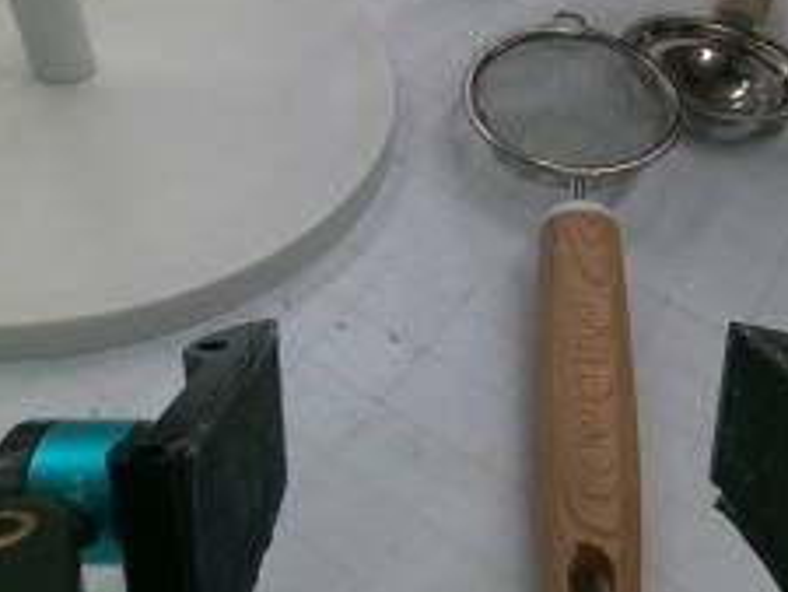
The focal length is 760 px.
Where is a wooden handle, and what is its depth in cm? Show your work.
Location: (590, 537)
Edges: (537, 457), (639, 457)
Size in pixels = 639 - 537 = 102 px
True size ≈ 2.2 cm
Distance from the camera = focal length × true size / size in pixels = 760 × 2.2 / 102 = 16.4 cm
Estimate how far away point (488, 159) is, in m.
0.25
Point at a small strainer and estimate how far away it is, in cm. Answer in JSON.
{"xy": [569, 92], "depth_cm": 27.3}
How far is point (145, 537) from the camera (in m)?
0.07
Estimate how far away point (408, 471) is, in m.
0.18
